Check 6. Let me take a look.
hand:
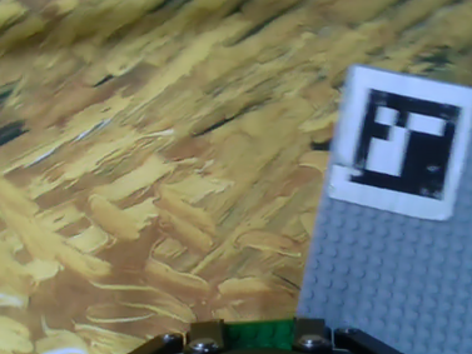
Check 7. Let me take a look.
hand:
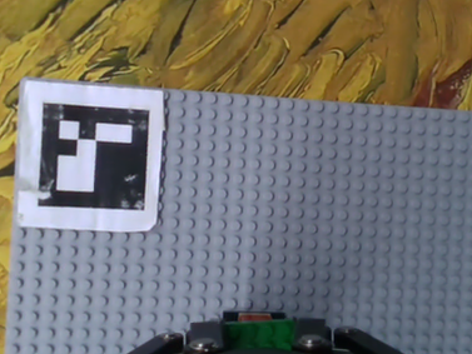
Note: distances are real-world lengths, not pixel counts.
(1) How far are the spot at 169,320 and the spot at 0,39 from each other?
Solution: 15.9 cm
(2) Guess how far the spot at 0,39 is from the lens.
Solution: 27.8 cm
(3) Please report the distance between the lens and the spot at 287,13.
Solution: 29.0 cm
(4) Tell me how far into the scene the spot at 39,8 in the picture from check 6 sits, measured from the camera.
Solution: 27.7 cm
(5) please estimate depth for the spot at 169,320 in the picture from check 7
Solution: 28.6 cm
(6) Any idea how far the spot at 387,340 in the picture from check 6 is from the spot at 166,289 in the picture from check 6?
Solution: 11.6 cm
